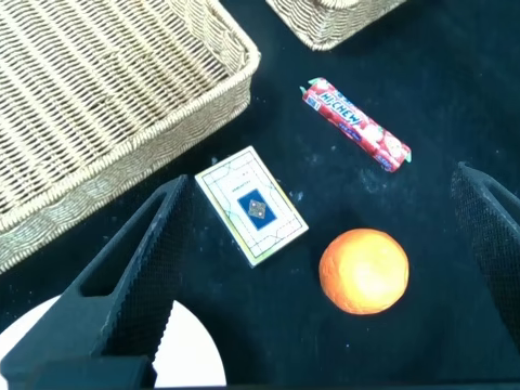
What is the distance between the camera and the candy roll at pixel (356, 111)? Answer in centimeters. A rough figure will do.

36 cm

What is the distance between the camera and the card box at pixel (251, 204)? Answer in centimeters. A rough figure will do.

31 cm

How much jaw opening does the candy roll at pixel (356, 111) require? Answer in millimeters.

30 mm

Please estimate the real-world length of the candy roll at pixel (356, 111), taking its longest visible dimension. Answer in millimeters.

125 mm

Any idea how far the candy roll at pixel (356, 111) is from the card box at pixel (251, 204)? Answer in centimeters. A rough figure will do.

15 cm

